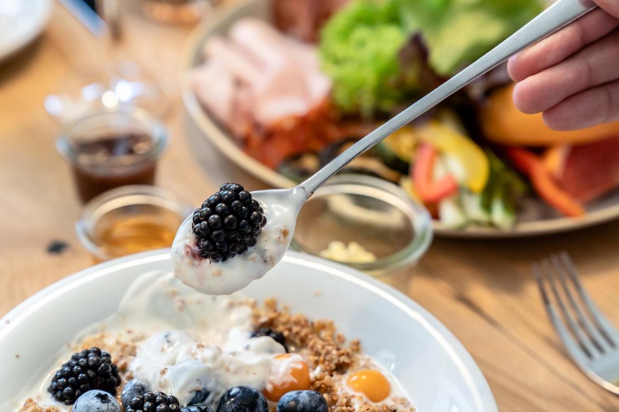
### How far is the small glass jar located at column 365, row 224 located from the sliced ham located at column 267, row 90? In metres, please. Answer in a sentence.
The actual distance between the small glass jar located at column 365, row 224 and the sliced ham located at column 267, row 90 is close to 0.128m.

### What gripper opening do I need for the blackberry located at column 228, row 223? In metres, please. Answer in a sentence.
The estimated width of the blackberry located at column 228, row 223 is 0.023m.

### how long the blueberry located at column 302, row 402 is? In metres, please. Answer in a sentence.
The object referred to as the blueberry located at column 302, row 402 is roughly 0.018m long.

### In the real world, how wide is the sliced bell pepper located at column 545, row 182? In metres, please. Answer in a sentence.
The true width of the sliced bell pepper located at column 545, row 182 is 0.011m.

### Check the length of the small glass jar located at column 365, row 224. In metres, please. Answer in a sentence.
At its longest, the small glass jar located at column 365, row 224 measures roughly 0.061m.

